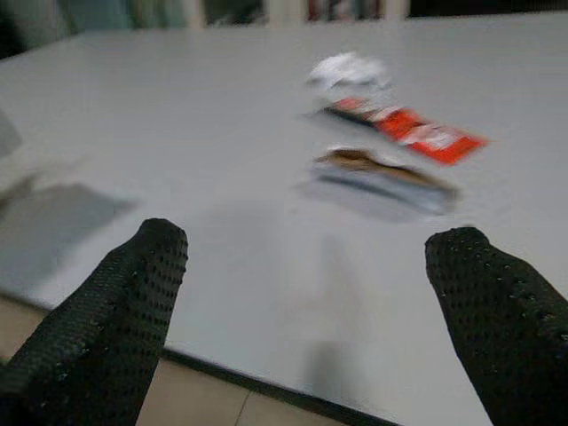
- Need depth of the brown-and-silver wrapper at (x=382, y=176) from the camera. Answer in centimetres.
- Roughly 24.2 cm
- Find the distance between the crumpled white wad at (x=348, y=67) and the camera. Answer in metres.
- Roughly 0.437 m
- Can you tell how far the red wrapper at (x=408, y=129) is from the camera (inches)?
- Roughly 12.4 in
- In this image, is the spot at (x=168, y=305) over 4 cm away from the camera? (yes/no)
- Yes
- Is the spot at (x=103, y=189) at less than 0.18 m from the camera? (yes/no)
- No
